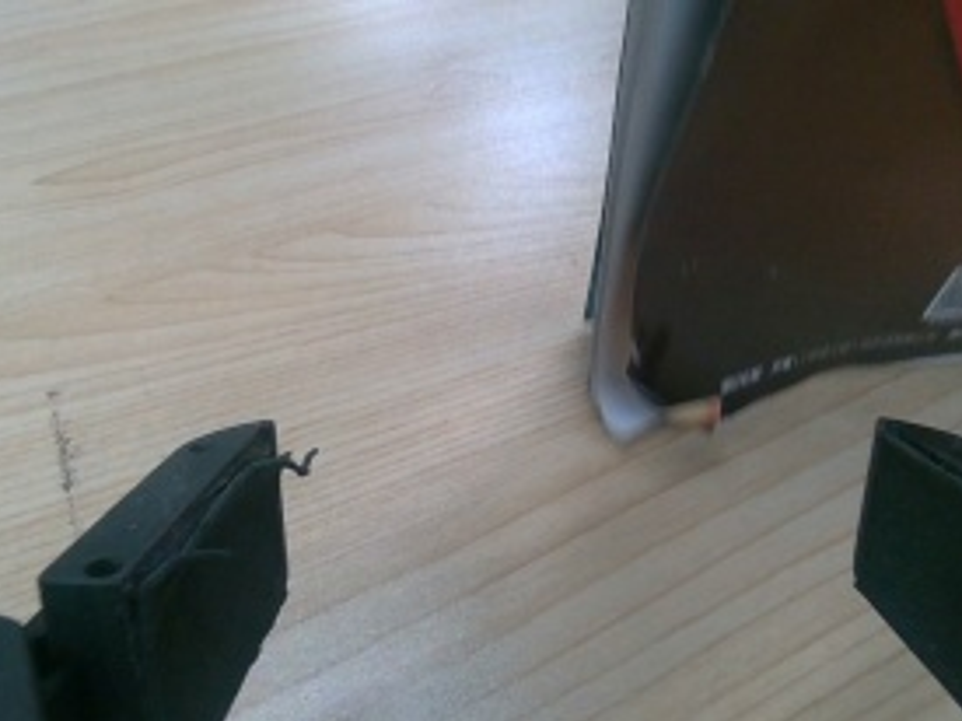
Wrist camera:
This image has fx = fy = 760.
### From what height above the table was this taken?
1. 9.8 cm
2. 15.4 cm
2. 15.4 cm

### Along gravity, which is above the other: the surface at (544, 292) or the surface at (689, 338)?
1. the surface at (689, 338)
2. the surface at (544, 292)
1. the surface at (689, 338)

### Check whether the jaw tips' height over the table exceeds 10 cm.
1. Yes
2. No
2. No

